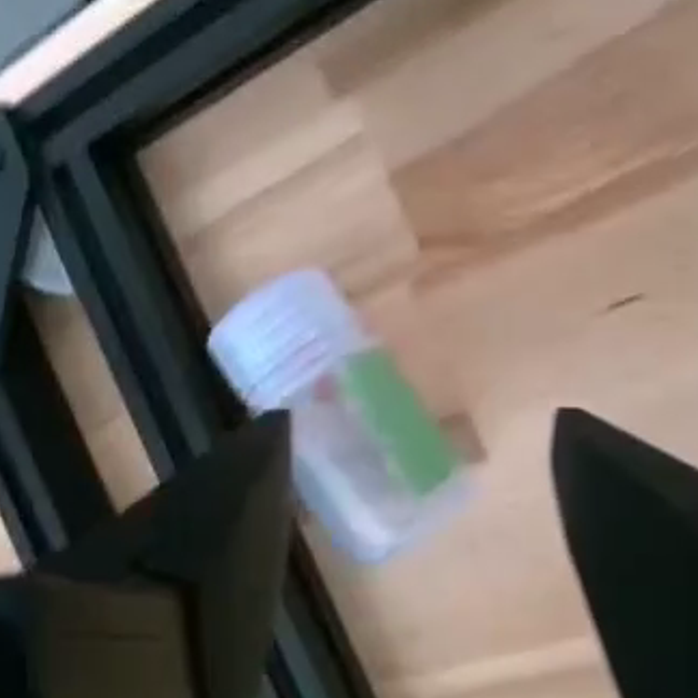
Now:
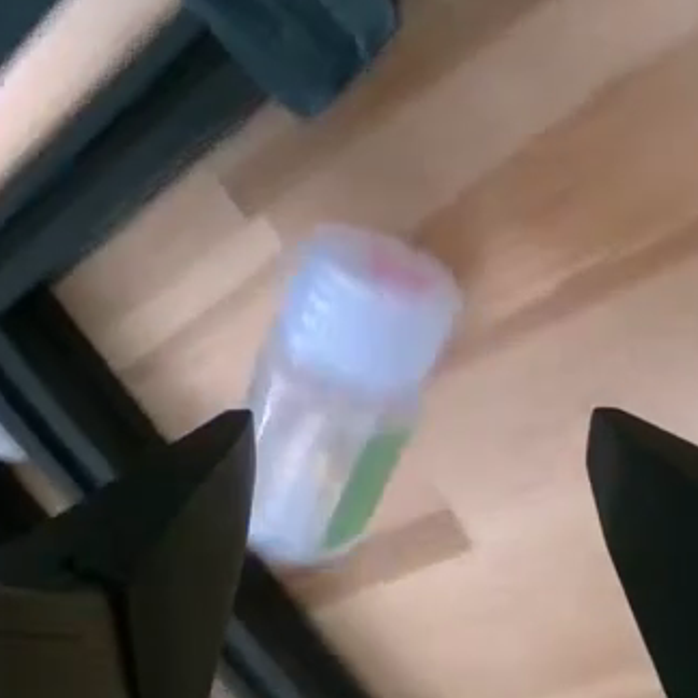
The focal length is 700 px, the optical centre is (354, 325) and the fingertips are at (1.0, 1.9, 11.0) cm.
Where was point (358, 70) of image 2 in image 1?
out of view
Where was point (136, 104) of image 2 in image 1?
out of view
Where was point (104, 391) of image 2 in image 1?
[162, 251]
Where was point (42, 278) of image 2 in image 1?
[139, 115]
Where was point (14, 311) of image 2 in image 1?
[105, 143]
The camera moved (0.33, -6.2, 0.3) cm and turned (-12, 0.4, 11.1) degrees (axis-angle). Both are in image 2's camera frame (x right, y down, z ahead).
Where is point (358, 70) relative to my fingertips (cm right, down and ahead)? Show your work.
In image 1: out of view, so can't triangulate
Depth ≈ 10.2 cm
Right of the camera = (x - centre x) × depth / focal length = (358 - 354) × 10.2 / 700 = 0.1 cm
Down from the camera = (y - centre y) × depth / focal length = (70 - 325) × 10.2 / 700 = -3.7 cm
Offset = (right, down, depth) - fingertips = (0.1, -3.7, 10.2) - (1.0, 1.9, 11.0) = (-0.9, -5.6, -0.8) cm
Between the fingers? no
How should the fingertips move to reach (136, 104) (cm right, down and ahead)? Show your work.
In image 1: out of view, so can't triangulate
Depth ≈ 12.4 cm
Right of the camera = (x - centre x) × depth / focal length = (136 - 354) × 12.4 / 700 = -3.9 cm
Down from the camera = (y - centre y) × depth / focal length = (104 - 325) × 12.4 / 700 = -3.9 cm
Offset = (right, down, depth) - fingertips = (-3.9, -3.9, 12.4) - (1.0, 1.9, 11.0) = (-4.9, -5.8, 1.4) cm
Between the fingers? no
